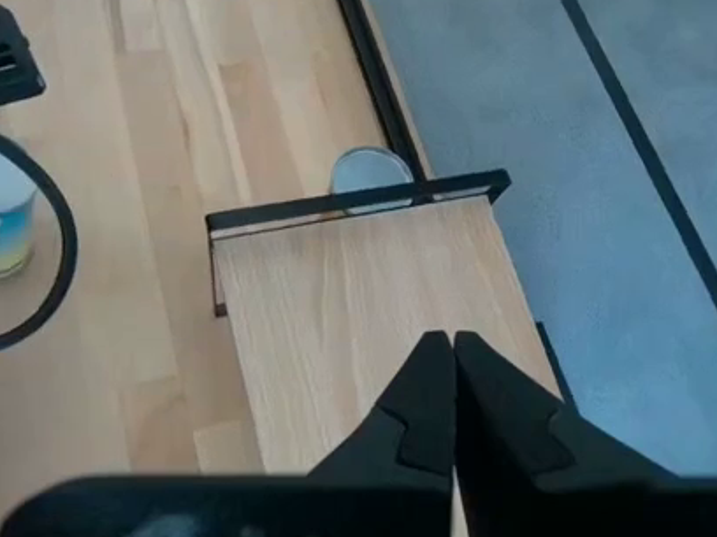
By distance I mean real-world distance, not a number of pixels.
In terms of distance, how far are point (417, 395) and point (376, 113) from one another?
0.551m

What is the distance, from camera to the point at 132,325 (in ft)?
1.558

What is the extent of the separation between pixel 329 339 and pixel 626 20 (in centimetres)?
213.1

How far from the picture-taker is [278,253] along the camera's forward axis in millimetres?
366

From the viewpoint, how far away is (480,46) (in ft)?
5.907

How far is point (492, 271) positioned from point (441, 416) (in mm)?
331

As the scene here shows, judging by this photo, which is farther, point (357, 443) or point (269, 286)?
point (269, 286)

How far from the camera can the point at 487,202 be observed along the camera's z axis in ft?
1.351

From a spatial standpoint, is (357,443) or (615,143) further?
(615,143)

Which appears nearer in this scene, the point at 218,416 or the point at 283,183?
the point at 218,416

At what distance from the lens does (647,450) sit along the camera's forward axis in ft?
4.671

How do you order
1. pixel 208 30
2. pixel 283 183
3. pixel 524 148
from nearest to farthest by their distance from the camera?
pixel 283 183
pixel 208 30
pixel 524 148

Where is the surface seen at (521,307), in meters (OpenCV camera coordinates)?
(0.112, 0.027, 0.387)

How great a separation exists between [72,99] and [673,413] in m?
1.550

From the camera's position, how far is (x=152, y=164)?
52.9cm

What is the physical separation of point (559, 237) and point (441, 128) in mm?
461

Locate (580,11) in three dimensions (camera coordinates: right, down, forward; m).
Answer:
(0.780, -0.902, 1.961)

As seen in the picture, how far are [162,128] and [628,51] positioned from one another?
189.8 cm

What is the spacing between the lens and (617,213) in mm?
1676

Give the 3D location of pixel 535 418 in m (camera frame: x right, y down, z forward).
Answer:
(0.023, 0.019, 0.071)

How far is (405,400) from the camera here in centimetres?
7.7

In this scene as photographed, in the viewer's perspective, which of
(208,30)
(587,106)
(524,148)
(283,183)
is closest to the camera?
(283,183)

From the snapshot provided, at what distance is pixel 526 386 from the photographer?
0.082m
